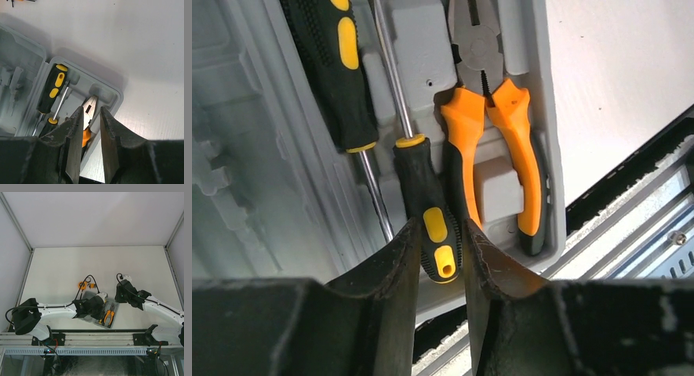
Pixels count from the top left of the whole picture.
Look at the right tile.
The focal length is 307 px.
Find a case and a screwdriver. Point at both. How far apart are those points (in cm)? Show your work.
Case: at (416, 46), depth ≈ 13.6 cm
Screwdriver: at (419, 172), depth ≈ 14.6 cm
Difference in the image plane ≈ 5.6 cm
Depth difference = 14.6 - 13.6 = 1.0 cm
Distance = sqrt(difference in the image plane^2 + depth difference^2) = sqrt(5.6^2 + 1.0^2) = 5.7 cm
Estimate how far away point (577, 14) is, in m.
0.177
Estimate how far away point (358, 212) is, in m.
0.151
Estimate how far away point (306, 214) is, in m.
0.147
